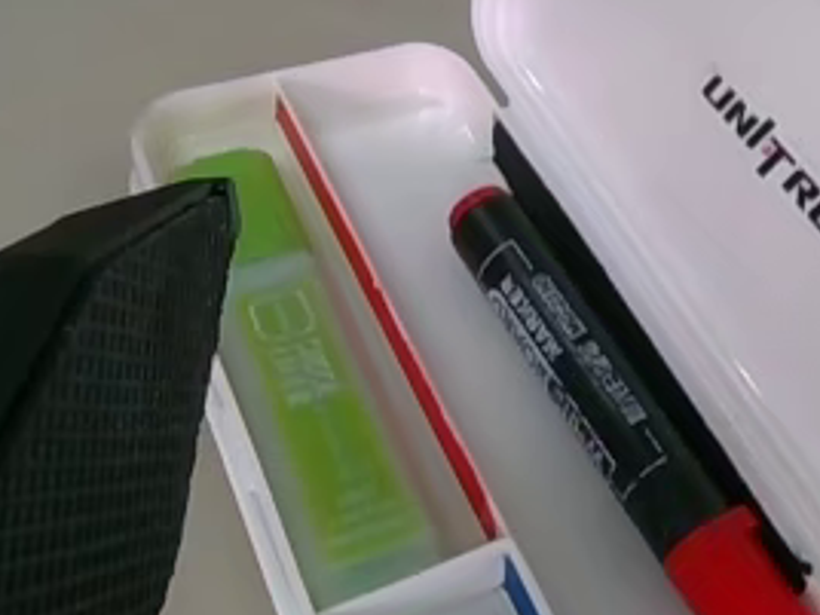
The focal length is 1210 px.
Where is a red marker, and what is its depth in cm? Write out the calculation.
Pixel: (705, 540)
Opposite edges: (603, 474), (672, 428)
Apparent size = √((672 − 603)² + (474 − 428)²) = 83 px
Actual size ≈ 1.6 cm
Distance = focal length × actual size / apparent size = 1210 × 1.6 / 83 = 23.3 cm
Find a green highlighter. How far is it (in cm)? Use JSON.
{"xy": [359, 530], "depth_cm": 21.1}
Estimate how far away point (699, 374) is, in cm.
23.8
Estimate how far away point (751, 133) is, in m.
0.234
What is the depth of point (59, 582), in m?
0.066
